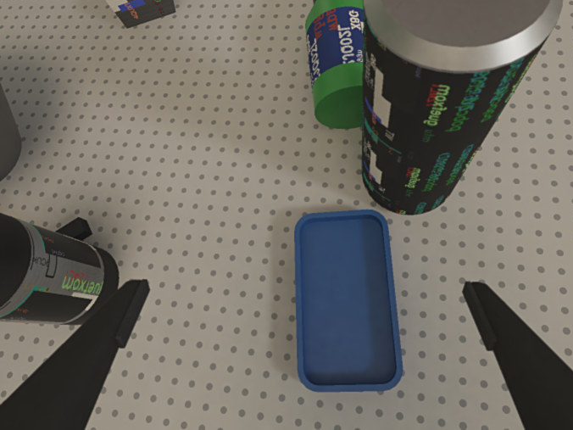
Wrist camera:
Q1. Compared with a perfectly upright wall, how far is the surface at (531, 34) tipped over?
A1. 45 degrees.

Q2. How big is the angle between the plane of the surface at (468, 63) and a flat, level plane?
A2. 45 degrees.

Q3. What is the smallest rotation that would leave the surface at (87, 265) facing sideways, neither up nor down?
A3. 0 degrees.

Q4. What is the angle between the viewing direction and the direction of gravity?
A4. 20 degrees.

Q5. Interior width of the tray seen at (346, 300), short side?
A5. 1.8 inches.

